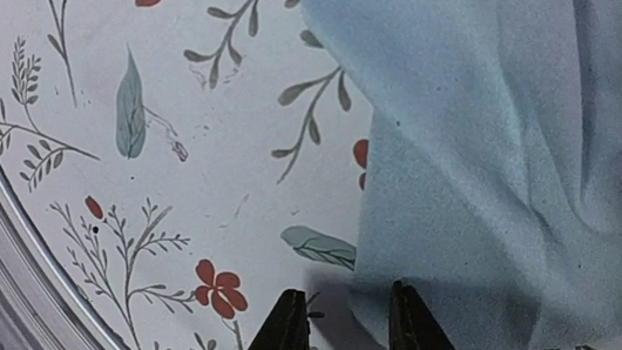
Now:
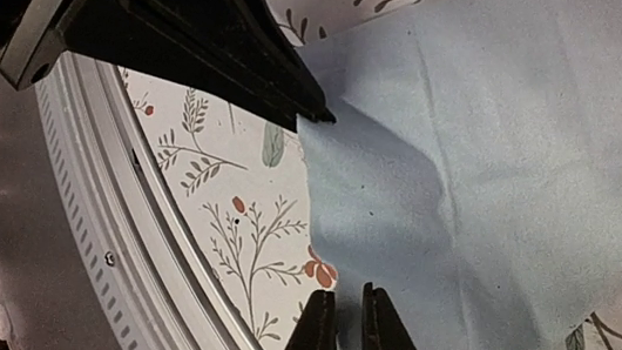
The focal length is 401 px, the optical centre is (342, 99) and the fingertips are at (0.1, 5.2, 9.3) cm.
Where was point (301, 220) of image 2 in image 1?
[181, 233]
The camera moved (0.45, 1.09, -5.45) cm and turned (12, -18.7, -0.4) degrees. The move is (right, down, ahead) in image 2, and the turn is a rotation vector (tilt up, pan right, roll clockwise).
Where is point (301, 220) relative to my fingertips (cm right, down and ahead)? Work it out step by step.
In image 1: (181, 233)
Lens distortion: large, but it has little effect on this depth
With the camera's turn undone = (181, 233) rotated by (-12, 18.7, 0.4) degrees = (311, 320)
Shift in y = 320 − 220 = 100 px
Pixels from centre = 320 − 99 = 221 px
Depth = (focal length × move down − pixels from centre × move ahead) / shift = (401 × 1.09 − 221 × (-5.45)) / 100 = (437.09 − (-1204.45)) / 100 = 1641.54 / 100 = 16.4 cm
Right of the camera ≈ -1.7 cm
Down from the camera ≈ 5.1 cm
From the fingertips = (right, down, depth) − fingertips = (-1.7, 5.1, 16.4) − (0.1, 5.2, 9.3) = (-1.8, -0.1, 7.1) cm
Between the fingers? no
